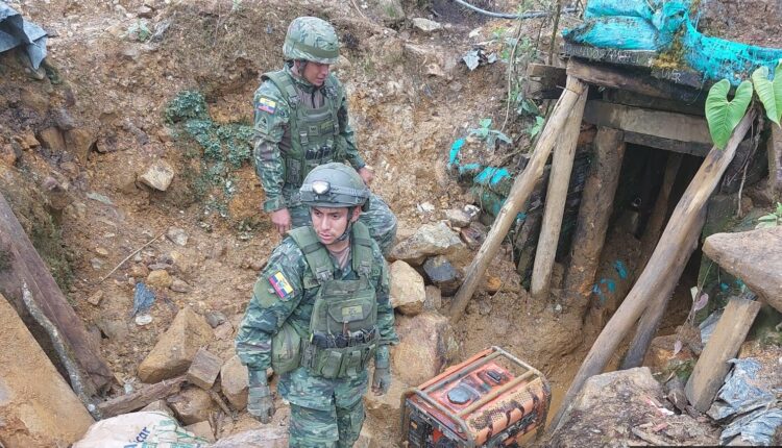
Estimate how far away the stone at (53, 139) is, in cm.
479.3
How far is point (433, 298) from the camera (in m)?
5.08
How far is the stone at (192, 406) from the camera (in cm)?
397.1
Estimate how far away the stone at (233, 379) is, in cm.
406.2
